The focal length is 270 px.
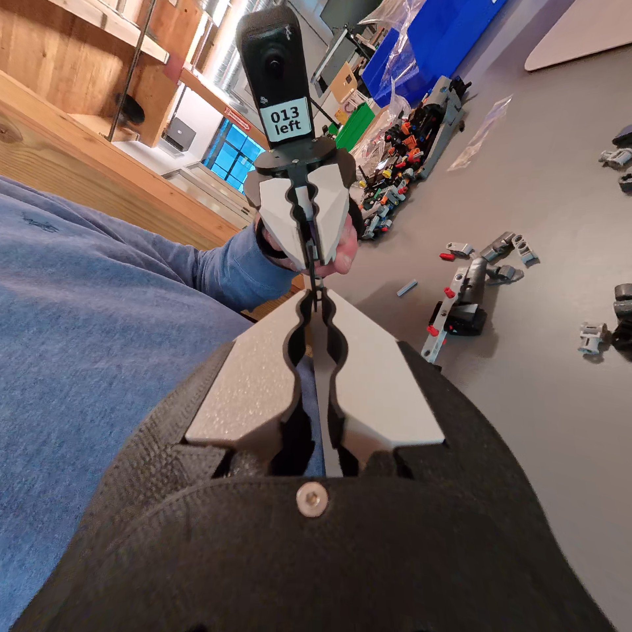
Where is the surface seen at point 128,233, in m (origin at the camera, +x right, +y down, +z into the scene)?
(-0.259, -0.114, 0.366)

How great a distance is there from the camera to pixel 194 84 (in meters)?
4.073

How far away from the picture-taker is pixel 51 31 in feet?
8.488

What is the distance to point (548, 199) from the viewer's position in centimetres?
19.3

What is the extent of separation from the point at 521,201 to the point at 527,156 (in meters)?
0.052

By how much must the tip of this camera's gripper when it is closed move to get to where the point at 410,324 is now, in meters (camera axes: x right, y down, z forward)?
(0.087, 0.023, 0.092)

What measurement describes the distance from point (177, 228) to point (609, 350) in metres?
0.804

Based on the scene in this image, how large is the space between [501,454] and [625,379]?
0.114 meters

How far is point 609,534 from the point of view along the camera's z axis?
10.3 centimetres

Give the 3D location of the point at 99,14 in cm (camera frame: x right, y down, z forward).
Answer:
(-202.9, -282.6, 248.9)

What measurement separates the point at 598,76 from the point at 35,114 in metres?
0.947

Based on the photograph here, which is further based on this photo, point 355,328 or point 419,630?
point 355,328

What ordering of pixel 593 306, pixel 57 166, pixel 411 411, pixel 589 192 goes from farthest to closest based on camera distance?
pixel 57 166 > pixel 589 192 > pixel 593 306 > pixel 411 411

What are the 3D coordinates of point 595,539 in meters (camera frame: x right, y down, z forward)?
(0.111, 0.089, 0.106)

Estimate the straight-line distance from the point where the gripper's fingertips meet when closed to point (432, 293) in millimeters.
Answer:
138

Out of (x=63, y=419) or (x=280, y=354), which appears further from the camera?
(x=63, y=419)

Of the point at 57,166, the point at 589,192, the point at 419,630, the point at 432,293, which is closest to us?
the point at 419,630

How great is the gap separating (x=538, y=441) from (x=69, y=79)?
4985mm

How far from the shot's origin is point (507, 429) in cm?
14.7

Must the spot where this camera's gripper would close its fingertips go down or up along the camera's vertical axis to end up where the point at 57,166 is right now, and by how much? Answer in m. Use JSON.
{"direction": "up", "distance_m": 0.324}

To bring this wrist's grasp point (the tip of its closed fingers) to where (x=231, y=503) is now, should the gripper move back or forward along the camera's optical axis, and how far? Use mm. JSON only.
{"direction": "back", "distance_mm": 104}

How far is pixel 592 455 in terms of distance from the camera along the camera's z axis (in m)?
0.117

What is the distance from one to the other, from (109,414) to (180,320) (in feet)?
0.354

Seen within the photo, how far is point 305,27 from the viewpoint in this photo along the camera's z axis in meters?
4.535

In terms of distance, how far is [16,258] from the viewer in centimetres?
20.9

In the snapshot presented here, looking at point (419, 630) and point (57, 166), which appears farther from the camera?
point (57, 166)

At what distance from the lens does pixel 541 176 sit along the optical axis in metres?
0.208
